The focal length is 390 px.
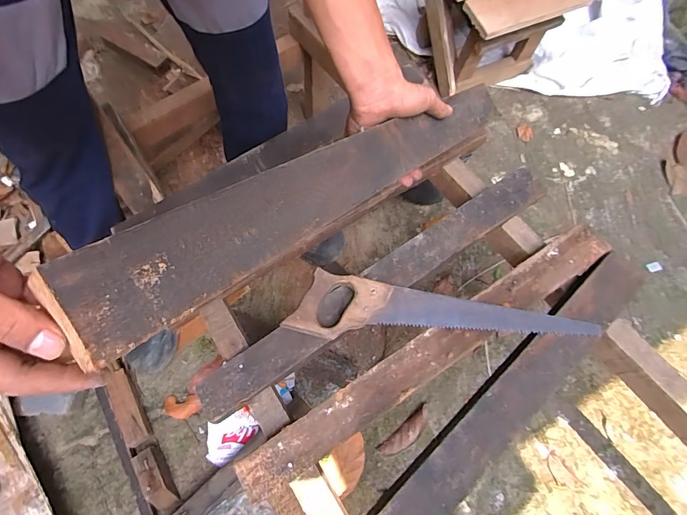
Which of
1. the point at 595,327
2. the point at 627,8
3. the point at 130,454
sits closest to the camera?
the point at 595,327

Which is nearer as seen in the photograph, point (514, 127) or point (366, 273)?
point (366, 273)

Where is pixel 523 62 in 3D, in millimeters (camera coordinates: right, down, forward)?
(497, -550, 1178)

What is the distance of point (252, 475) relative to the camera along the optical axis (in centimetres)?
48.7

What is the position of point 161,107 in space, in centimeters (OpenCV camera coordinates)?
(-38.7, -31.6, 79.3)

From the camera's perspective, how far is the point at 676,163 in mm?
1138

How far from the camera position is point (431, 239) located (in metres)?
0.631

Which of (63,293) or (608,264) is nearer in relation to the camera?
(63,293)

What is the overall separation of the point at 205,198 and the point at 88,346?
11.6cm

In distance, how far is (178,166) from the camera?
1.048 meters

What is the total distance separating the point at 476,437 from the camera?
0.529m

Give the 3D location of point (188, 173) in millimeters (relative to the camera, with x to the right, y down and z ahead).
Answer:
(-431, -230, 1042)

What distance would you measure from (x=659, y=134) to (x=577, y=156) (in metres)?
0.272

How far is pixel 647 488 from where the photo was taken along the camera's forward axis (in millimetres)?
822

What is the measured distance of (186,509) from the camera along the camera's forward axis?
2.261ft

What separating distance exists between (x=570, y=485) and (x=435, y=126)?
740 millimetres

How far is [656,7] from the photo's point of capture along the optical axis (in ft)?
3.702

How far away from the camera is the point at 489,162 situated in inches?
43.21

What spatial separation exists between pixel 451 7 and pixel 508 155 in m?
0.422

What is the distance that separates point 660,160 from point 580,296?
789mm

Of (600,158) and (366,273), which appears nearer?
(366,273)

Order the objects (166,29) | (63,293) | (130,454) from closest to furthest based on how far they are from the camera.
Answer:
1. (63,293)
2. (130,454)
3. (166,29)

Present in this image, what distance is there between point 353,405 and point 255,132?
1.544 feet
